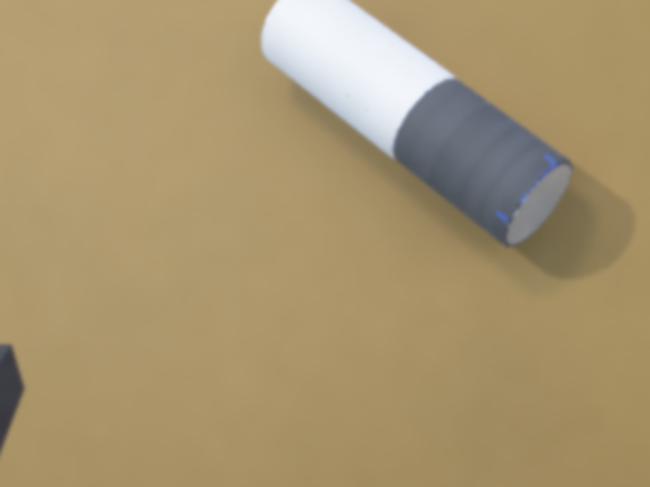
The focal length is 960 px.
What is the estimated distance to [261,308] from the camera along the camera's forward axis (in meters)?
0.21

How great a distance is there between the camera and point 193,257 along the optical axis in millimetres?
219

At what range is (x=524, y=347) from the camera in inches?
7.37

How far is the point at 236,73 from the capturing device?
0.745 feet

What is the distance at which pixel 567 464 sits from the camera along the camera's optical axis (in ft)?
0.59

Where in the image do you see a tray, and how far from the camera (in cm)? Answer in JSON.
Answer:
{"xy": [343, 349], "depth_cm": 20.1}

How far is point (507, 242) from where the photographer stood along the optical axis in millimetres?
183

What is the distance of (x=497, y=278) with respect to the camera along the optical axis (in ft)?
0.63

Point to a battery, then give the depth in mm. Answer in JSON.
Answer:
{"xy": [418, 112], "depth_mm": 185}

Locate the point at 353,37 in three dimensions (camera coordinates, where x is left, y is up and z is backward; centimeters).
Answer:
(-0.6, 4.2, -19.5)

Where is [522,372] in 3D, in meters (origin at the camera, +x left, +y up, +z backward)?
(-0.039, -0.025, -0.186)

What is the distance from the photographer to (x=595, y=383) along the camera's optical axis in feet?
0.59
